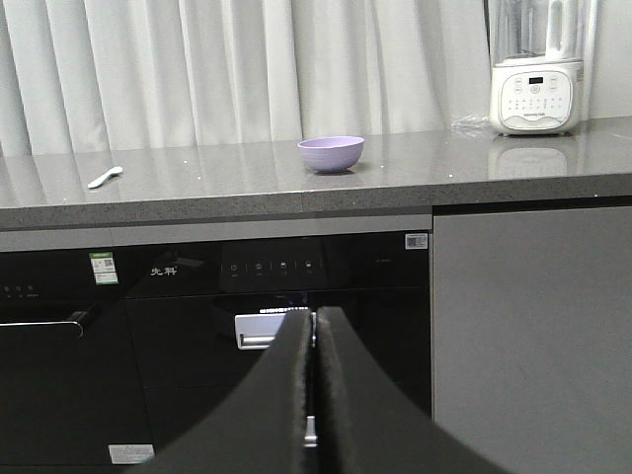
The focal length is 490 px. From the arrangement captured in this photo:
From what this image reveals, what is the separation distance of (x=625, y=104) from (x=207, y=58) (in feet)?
3.825

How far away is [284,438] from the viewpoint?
6.6 centimetres

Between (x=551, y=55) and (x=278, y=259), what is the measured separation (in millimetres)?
782

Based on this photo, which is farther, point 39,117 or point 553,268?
point 39,117

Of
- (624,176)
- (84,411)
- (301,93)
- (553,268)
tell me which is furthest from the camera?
(301,93)

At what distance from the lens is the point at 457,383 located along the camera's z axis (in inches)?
37.88

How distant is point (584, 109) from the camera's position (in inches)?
52.23

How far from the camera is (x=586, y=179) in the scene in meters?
0.803

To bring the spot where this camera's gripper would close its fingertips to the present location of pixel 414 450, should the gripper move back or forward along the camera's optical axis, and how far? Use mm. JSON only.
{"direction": "back", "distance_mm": 57}

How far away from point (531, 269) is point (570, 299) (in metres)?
0.094

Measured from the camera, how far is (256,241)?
898 millimetres

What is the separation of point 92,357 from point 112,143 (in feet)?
2.436

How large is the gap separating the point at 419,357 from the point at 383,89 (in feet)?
2.603

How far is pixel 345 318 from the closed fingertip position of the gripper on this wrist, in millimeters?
16

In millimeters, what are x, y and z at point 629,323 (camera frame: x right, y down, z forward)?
(571, 184, 893)

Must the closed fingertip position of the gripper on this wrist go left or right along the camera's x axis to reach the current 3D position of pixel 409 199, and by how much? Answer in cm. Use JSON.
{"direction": "right", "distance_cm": 16.2}

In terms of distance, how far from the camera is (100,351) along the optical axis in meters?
0.992

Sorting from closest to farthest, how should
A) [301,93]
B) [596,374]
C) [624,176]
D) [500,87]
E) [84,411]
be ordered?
1. [624,176]
2. [596,374]
3. [84,411]
4. [500,87]
5. [301,93]

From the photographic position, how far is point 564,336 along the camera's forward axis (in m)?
0.912

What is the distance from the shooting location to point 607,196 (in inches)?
31.79

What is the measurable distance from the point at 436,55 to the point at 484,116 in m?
0.217

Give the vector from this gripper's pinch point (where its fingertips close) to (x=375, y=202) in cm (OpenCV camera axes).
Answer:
(10.6, -6.3, 71.8)

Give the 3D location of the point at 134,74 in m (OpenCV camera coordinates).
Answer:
(-0.527, -0.435, 1.455)

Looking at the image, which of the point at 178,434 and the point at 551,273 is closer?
the point at 551,273

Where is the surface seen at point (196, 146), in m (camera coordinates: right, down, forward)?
(-0.351, -0.225, 1.464)

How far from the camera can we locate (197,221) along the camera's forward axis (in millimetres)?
887

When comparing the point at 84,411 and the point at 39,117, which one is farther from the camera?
the point at 39,117
